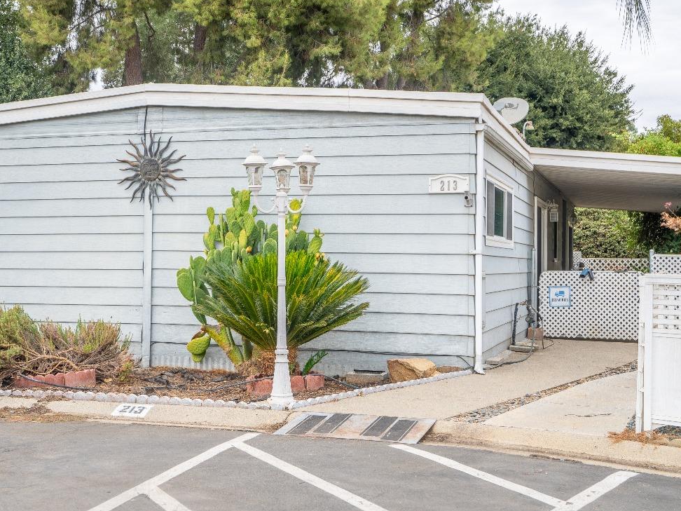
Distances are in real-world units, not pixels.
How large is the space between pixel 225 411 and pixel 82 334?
2439mm

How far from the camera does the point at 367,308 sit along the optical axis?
8679 millimetres

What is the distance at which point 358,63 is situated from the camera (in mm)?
20489

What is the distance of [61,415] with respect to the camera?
23.2 ft

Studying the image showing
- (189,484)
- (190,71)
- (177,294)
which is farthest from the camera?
(190,71)

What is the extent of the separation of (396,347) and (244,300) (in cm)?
203

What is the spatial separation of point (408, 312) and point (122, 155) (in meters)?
3.91

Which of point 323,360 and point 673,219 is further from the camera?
point 673,219

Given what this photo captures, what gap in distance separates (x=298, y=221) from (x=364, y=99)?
5.03ft

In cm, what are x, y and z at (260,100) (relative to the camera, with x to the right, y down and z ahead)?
(-92, -178, 932)

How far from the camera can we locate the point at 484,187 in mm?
9099

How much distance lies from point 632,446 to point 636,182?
9.35 meters

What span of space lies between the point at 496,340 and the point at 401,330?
184 centimetres

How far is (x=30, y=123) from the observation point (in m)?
10.1

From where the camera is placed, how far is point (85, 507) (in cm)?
440

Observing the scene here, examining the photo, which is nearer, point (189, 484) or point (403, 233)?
point (189, 484)

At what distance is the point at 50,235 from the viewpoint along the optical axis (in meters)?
10.0

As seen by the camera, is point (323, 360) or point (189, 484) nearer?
point (189, 484)

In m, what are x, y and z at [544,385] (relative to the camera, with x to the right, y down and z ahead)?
(2.02, 1.29, 8.33)

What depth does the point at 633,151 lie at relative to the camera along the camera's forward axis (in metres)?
26.0

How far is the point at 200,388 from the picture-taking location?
27.0 ft

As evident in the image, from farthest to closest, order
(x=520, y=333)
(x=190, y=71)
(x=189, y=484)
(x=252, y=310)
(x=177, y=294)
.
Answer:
(x=190, y=71), (x=520, y=333), (x=177, y=294), (x=252, y=310), (x=189, y=484)

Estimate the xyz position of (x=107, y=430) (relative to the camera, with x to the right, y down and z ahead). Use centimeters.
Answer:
(-187, 141, 650)
